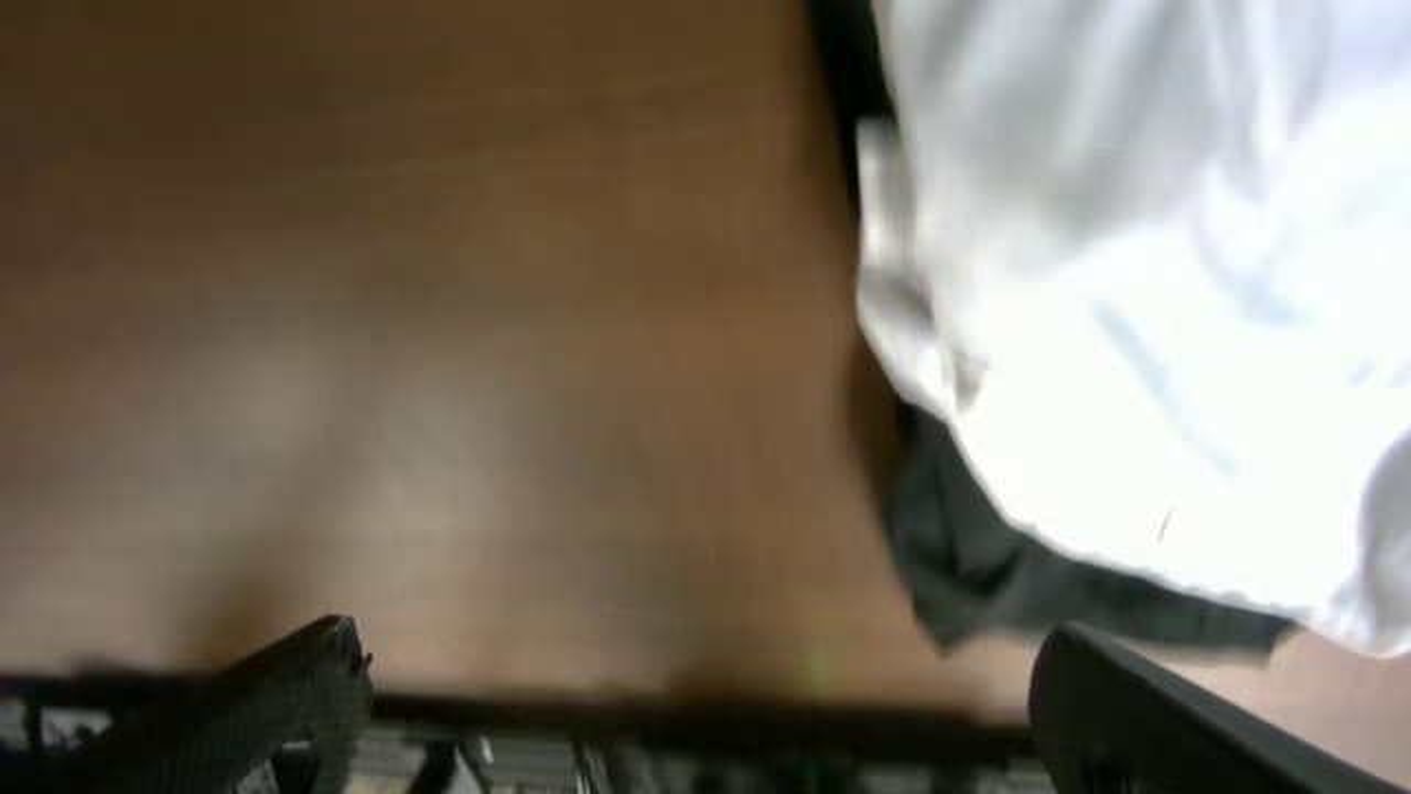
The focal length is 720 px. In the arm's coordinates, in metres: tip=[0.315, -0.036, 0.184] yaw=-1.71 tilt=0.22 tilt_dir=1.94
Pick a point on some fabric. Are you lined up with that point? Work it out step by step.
Fabric: at (1134, 279)
Spot straight below the gripper: (804, 225)
Gap right in the image ≈ 0.087 m
Gap up in the image ≈ 0.012 m, after correcting for the viewing angle (in raw pixels, the point is below the landing spot)
Image right, in the arm's axes = (cos(yaw), sin(yaw)) = (cos(-1.71), sin(-1.71)) = (-0.139, -0.990)
Image up, in the arm's axes = (-sin(yaw), cos(yaw)) = (0.990, -0.139)
Move = gap right × image right + gap up × image up = 0.087 × (-0.139, -0.990) + 0.012 × (0.990, -0.139) = (0.000, -0.088) m
New position = tip + move = (0.315, -0.036) + (0.000, -0.088) = (0.315, -0.124) m
Length of the move = √(0.000² + (-0.088)²) = 0.088 m
Lined up (within 0.02 m)? 0.088 ≥ 0.02, so no
